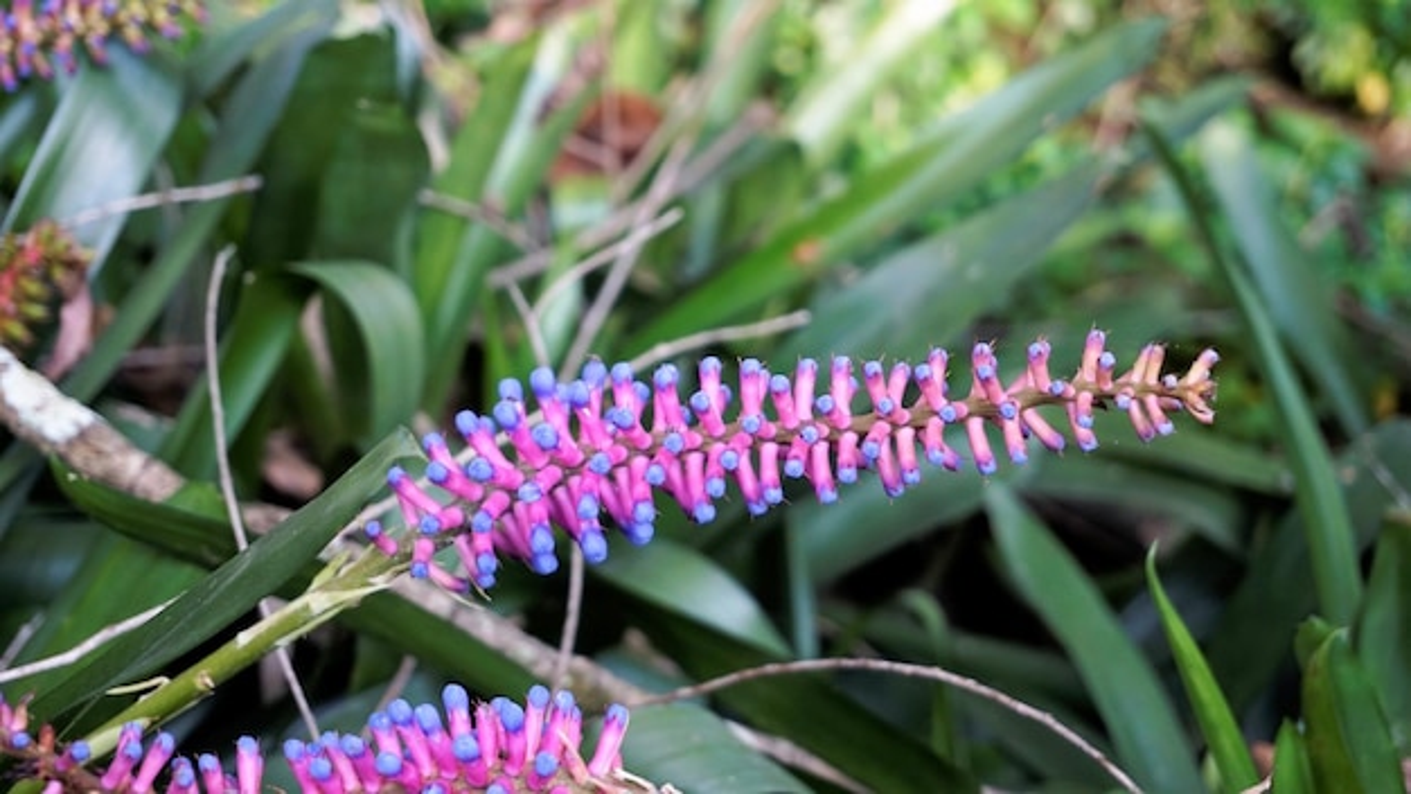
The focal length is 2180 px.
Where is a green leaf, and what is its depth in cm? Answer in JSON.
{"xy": [911, 183], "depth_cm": 80.0}
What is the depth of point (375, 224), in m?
0.695
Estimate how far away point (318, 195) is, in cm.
70.8
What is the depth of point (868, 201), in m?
0.798
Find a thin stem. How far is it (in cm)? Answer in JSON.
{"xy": [167, 199], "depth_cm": 62.9}
